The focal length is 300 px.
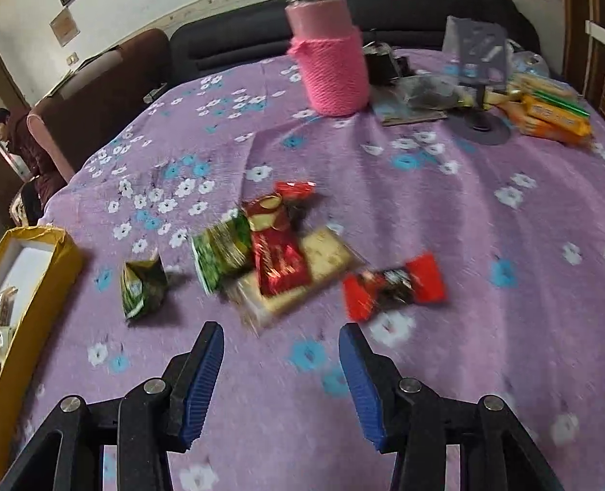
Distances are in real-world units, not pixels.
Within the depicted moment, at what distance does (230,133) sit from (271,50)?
1.104 meters

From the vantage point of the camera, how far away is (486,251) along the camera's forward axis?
0.171 meters

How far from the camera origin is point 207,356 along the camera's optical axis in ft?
0.298

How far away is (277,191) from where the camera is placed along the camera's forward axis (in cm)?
24.5

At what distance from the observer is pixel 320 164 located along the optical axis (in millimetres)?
279

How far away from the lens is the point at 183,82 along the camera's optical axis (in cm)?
135.7

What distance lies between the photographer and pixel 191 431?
0.062 metres

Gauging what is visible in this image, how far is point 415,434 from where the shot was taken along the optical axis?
5.5 cm

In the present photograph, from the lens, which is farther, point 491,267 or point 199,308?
point 199,308

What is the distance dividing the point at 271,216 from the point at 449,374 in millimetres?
160

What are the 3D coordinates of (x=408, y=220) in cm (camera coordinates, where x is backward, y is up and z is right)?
(-21.7, 1.9, 8.1)

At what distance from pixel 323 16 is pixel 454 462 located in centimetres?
37.9

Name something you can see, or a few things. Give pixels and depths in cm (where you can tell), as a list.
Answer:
- purple flowered cloth (488,220): 18.4 cm
- red packet (394,288): 17.3 cm
- seated person (15,143)
- pink knit-covered jar (331,61): 27.8 cm
- small green packet (143,285): 19.8 cm

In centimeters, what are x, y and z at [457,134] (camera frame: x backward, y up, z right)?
(-27.0, 11.7, 16.6)

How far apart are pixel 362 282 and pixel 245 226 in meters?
0.096

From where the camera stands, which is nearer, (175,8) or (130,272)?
(130,272)

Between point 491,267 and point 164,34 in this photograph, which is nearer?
point 491,267

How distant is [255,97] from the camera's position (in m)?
0.435
